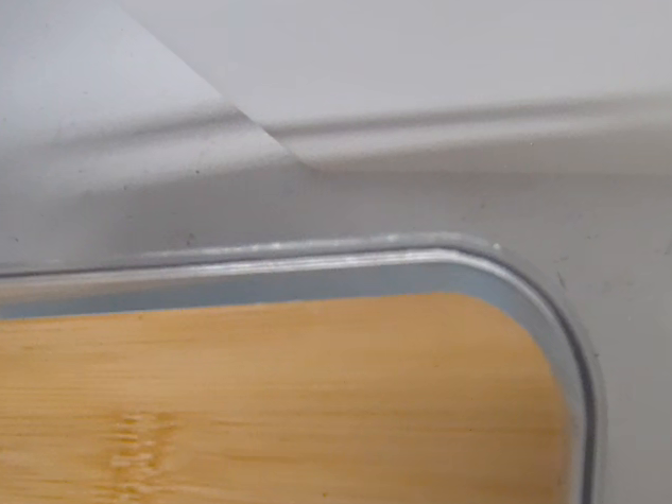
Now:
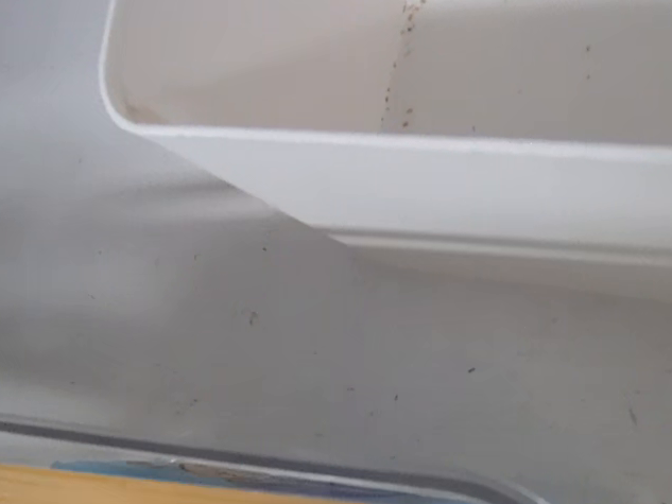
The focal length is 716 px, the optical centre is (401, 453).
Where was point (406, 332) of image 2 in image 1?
[345, 234]
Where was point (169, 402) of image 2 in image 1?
hidden
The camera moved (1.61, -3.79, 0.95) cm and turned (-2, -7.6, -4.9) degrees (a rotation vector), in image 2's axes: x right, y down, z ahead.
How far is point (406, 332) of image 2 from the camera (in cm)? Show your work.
In image 1: (345, 234)
Lens distortion: small, but non-square pixels can throw off triangulation
Depth ≈ 20.9 cm
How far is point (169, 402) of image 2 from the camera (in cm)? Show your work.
In image 1: hidden, so can't triangulate
Depth ≈ 24.5 cm
